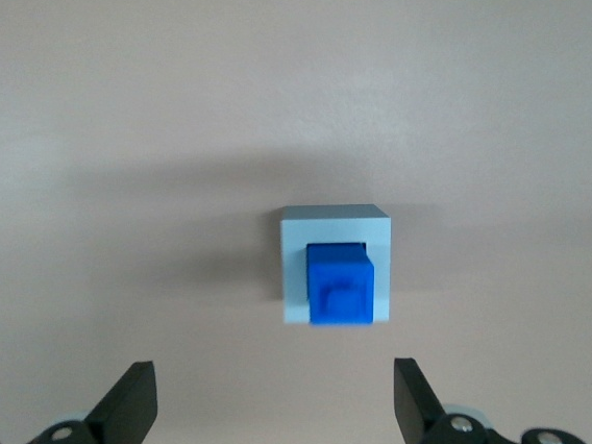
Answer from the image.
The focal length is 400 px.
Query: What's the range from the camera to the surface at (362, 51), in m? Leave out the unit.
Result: 0.399
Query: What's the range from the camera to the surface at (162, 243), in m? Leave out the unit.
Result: 0.430
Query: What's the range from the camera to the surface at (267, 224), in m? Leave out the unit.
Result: 0.427
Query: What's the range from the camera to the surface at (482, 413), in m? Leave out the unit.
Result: 0.460
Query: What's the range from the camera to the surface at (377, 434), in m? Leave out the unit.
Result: 0.465
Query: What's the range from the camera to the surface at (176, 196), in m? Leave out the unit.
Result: 0.422
